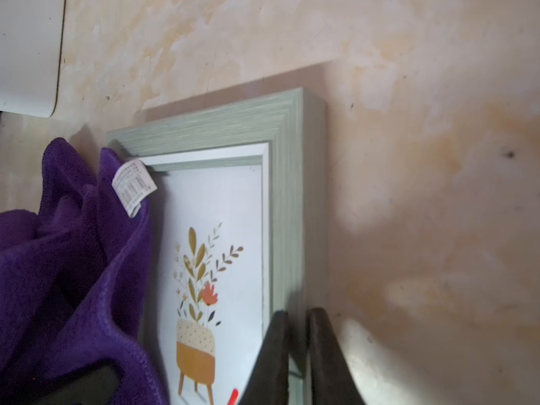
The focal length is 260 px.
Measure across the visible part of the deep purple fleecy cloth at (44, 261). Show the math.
Actual size ~ 14.2 cm
Opposite edges: (44, 153), (44, 386)
Size in the image = 386 - 153 = 233 px
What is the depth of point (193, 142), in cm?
12.5
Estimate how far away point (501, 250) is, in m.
0.078
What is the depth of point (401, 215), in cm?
9.2
